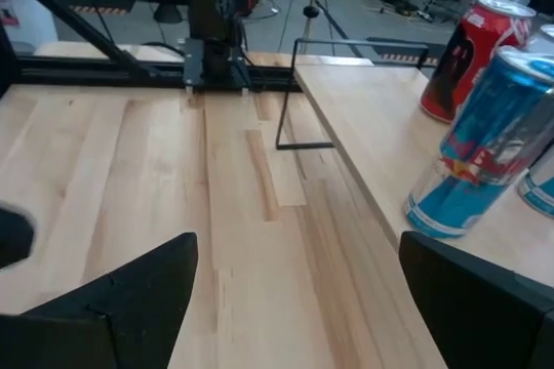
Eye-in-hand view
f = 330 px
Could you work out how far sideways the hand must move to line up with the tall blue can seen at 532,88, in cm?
Right 12.8 centimeters.
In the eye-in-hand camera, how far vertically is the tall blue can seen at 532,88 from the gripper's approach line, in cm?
Up 4.3 centimeters.
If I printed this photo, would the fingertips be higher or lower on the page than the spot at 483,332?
Higher.
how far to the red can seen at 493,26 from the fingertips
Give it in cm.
Around 33.7 centimeters.
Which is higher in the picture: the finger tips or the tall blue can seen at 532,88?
The tall blue can seen at 532,88.
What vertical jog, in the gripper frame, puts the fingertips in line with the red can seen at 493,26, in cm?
Up 8.8 centimeters.
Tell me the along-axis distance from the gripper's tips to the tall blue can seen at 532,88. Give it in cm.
Around 8.7 centimeters.
